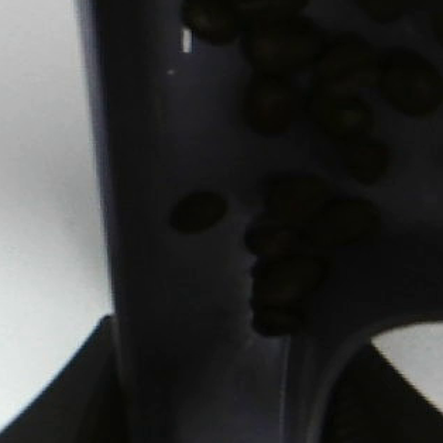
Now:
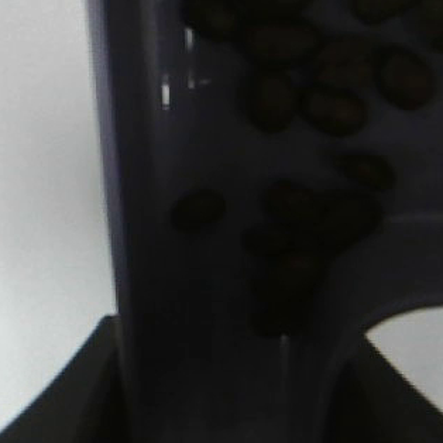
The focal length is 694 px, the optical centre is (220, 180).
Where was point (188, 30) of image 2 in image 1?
moved
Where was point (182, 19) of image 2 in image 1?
moved
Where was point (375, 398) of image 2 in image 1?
on the gripper
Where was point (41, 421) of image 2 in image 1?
on the gripper
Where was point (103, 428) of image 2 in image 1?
on the gripper
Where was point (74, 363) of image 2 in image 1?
on the gripper
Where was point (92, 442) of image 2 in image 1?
on the gripper
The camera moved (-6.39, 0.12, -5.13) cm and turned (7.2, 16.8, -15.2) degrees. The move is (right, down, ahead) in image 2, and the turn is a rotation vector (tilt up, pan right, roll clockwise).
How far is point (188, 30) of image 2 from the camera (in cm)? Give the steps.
Same point in image 1: it moved, so can't triangulate
Estimated depth ≈ 11.5 cm
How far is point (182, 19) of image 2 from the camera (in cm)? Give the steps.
Same point in image 1: it moved, so can't triangulate
Estimated depth ≈ 11.4 cm
